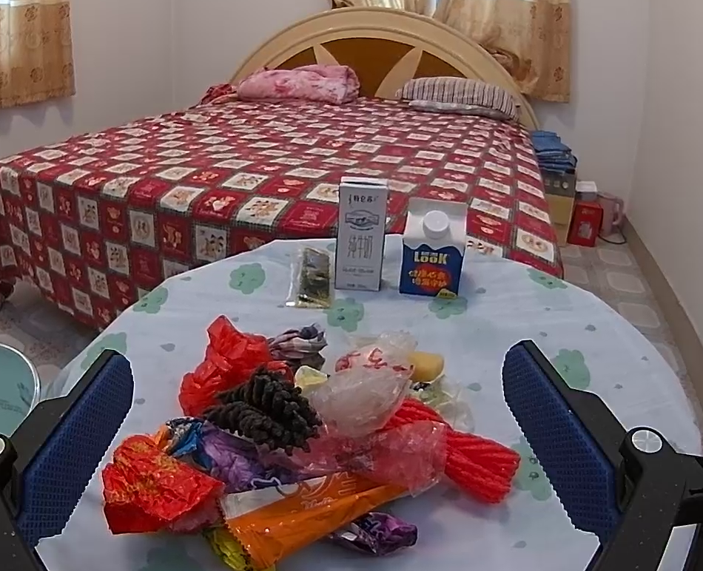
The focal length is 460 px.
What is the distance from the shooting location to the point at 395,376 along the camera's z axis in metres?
0.27

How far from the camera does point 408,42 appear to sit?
2364mm

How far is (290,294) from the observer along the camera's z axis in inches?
21.01

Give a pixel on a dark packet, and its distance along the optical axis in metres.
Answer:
(312, 276), 0.547 metres

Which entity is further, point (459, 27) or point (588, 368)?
point (459, 27)

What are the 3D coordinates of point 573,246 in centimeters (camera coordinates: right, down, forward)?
(119.8, -17.5, 226.0)

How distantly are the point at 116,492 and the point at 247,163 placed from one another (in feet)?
3.06

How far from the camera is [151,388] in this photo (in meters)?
0.37

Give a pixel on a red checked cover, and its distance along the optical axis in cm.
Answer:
(260, 180), 91.9 cm

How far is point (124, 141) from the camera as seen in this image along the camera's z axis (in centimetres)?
137.8

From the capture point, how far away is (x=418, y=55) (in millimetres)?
2378

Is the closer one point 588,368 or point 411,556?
point 411,556

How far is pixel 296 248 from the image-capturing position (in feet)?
2.07

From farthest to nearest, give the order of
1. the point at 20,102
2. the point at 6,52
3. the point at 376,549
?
the point at 20,102 → the point at 6,52 → the point at 376,549

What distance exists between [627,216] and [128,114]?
3.26 m

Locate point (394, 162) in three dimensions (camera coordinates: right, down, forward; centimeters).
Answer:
(11.3, -31.8, 115.9)

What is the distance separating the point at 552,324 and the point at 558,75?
2.26 metres

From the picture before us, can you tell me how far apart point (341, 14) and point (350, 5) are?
83 millimetres

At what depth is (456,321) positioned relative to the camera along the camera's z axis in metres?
0.50
